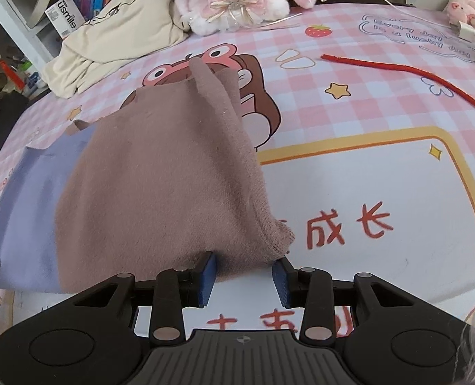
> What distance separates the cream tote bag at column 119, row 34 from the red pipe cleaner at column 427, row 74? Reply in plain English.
The distance is about 48.5 centimeters.
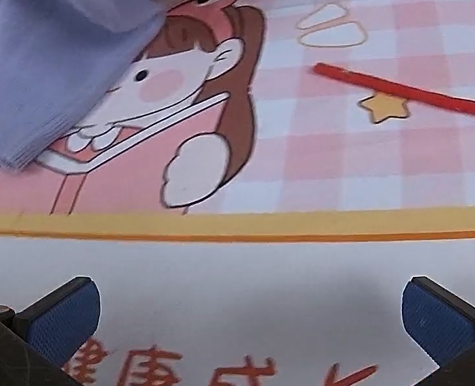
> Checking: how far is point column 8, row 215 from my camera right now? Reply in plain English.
Somewhere near 26.1 centimeters.
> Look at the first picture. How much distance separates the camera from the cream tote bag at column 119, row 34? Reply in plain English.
Close to 37.2 centimeters.
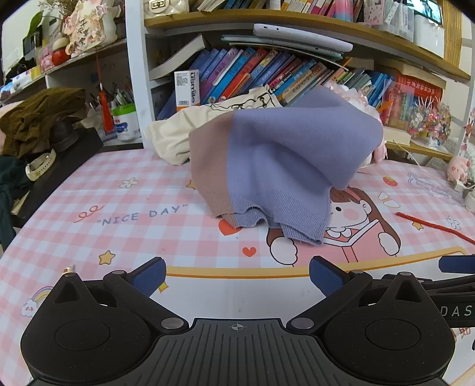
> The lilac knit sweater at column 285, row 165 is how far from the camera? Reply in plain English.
It's roughly 33.7 centimeters from the lens.
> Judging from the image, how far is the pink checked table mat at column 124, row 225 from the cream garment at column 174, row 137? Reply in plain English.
About 24.7 centimeters.
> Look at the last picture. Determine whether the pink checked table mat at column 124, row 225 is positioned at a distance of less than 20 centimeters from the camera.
no
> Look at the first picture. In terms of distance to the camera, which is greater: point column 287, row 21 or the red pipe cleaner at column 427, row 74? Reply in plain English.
point column 287, row 21
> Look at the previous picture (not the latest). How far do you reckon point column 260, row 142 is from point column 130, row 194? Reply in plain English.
I'd say 6.9 centimeters.
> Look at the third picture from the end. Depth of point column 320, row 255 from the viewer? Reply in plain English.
That's 16.1 centimeters.
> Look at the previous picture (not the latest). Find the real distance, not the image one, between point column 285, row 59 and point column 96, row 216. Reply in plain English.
I get 13.3 centimeters.
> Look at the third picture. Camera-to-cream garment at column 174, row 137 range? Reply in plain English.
46.7 centimeters or so.
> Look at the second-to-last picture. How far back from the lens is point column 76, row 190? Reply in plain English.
25.3 centimeters from the camera.
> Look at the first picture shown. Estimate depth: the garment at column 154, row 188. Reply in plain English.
That's 16.8 centimeters.
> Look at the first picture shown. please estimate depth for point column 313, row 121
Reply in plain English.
The depth is 21.6 centimeters.
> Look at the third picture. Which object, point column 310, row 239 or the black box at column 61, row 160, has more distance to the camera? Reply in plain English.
It's the black box at column 61, row 160.
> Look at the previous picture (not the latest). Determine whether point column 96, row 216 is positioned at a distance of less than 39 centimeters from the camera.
yes
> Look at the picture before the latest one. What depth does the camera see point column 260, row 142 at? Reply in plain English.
Around 23.3 centimeters.
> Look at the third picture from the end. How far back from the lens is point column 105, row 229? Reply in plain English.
The camera is 16.6 centimeters from point column 105, row 229.
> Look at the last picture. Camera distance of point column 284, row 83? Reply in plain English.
Roughly 48.2 centimeters.
